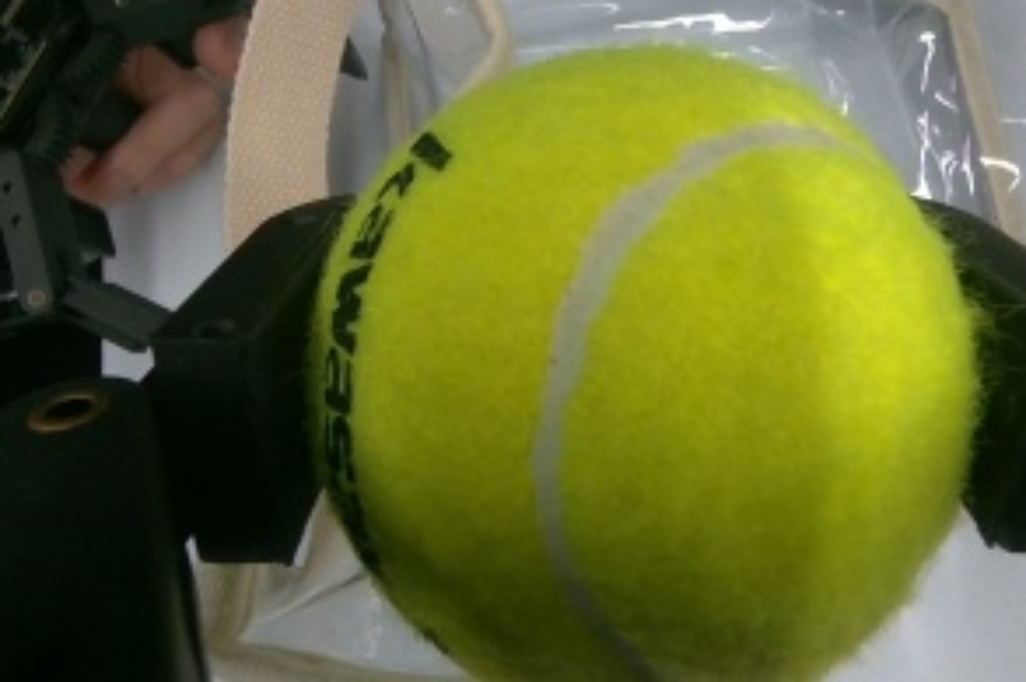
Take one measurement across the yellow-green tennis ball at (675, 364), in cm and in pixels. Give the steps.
Physical span ≈ 6.4 cm
Opposite edges: (316, 360), (971, 368)
Span in pixels = sqrt((971 - 316)^2 + (368 - 360)^2) = 655 px
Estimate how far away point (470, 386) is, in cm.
6.2
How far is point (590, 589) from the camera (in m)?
0.062
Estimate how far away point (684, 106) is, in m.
0.072
